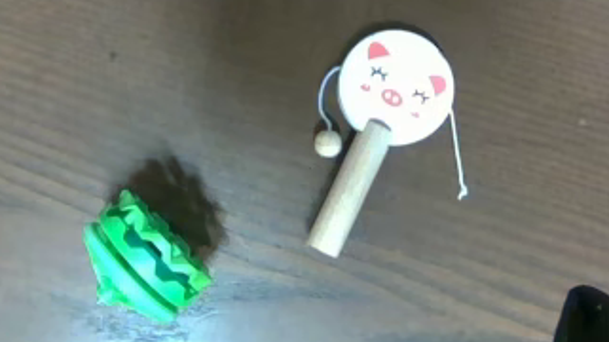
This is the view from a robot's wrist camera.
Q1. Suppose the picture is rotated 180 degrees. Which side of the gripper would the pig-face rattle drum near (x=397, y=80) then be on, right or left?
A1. left

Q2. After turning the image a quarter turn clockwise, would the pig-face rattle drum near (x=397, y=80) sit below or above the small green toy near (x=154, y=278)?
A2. below

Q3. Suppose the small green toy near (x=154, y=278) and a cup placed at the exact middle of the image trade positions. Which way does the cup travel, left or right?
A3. left

